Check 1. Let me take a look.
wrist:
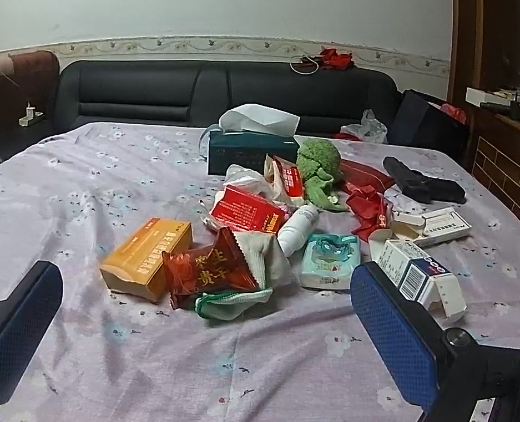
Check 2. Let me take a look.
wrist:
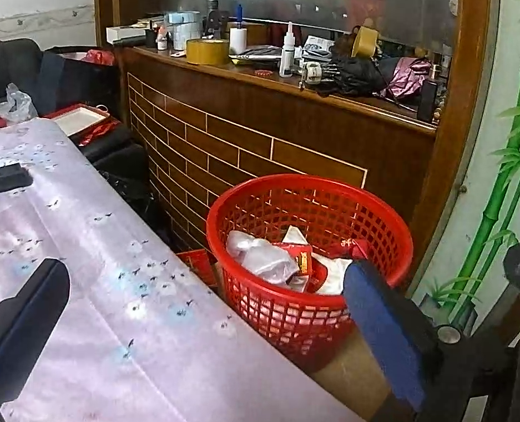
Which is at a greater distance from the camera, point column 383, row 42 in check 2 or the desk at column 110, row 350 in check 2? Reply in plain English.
Point column 383, row 42 in check 2 is further away.
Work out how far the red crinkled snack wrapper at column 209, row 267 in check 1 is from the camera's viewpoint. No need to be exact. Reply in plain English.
Looks like 25cm.
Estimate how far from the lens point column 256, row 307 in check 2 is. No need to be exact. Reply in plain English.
About 30cm.
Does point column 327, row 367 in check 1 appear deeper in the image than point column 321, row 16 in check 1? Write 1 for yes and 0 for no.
0
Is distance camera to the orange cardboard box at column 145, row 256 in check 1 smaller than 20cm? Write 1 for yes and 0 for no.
0
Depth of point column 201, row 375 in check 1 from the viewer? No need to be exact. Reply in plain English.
About 21cm from the camera.
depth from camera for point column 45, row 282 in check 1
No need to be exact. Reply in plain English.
9cm.
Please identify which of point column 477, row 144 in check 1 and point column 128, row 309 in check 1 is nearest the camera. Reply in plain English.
Point column 128, row 309 in check 1 is closer to the camera.
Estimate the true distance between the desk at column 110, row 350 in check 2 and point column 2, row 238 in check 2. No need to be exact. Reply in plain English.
Straight line: 21cm.
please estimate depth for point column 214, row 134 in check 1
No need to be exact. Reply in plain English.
About 55cm.
